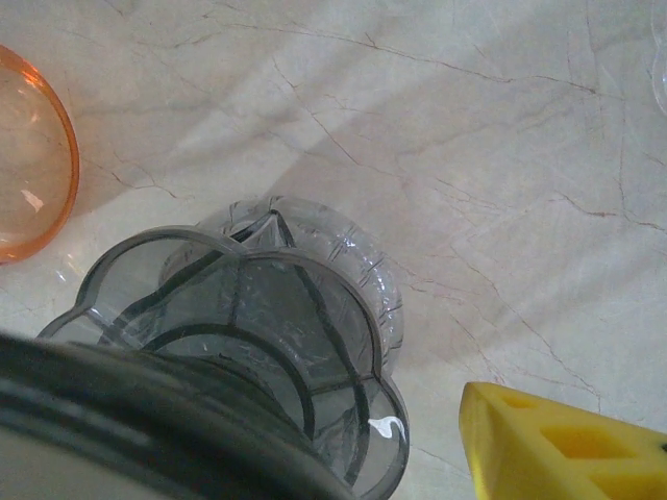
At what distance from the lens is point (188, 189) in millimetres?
194

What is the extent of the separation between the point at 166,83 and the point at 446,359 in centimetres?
18.6

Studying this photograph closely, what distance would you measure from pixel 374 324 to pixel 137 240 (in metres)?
0.059

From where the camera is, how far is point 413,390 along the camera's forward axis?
0.204 meters

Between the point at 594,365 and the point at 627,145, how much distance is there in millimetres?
103

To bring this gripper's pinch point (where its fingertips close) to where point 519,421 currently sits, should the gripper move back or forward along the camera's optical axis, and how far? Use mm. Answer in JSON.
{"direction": "back", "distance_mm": 22}

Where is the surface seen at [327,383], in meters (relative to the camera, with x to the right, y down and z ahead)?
(0.000, 0.032, 0.099)

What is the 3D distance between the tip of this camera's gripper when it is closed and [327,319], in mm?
20

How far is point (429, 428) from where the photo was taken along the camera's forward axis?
207mm

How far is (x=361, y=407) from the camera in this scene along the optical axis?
0.329ft

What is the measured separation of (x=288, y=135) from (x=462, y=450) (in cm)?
17.9

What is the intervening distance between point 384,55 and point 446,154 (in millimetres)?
51

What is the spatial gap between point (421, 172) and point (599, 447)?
13.6 cm

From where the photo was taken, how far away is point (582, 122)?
0.583 ft

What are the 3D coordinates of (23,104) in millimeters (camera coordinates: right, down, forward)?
(-144, -69, 192)

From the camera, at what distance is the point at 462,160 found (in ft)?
0.603

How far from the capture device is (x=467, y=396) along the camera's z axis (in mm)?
89

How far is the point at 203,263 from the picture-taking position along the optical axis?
97 millimetres

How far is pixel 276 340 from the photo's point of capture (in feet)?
0.319

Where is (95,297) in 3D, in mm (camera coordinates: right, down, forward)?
(-56, 11, 99)

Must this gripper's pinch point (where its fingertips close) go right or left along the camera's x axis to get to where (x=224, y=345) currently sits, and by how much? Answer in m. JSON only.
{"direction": "left", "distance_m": 0.026}

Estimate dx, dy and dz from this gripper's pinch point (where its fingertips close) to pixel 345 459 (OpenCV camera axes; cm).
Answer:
(0.3, 1.8, 1.1)
